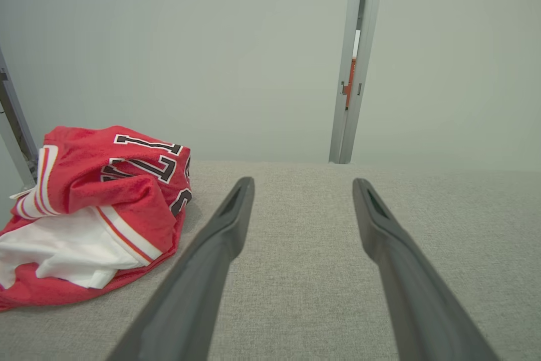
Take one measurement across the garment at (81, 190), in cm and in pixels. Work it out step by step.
True size ≈ 16.3 cm
Opposite edges: (81, 128), (82, 299)
Apparent size = √((82 − 81)² + (299 − 128)²) = 171 px
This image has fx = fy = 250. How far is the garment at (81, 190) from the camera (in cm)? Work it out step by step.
Distance = focal length × true size ÷ apparent size = 250 × 16.3 ÷ 171 = 23.8 cm
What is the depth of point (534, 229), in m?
0.340
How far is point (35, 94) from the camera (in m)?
0.690
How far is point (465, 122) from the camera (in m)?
0.797
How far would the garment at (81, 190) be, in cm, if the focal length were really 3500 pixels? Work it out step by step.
Distance = focal length × true size ÷ apparent size = 3500 × 16.3 ÷ 171 = 333.6 cm
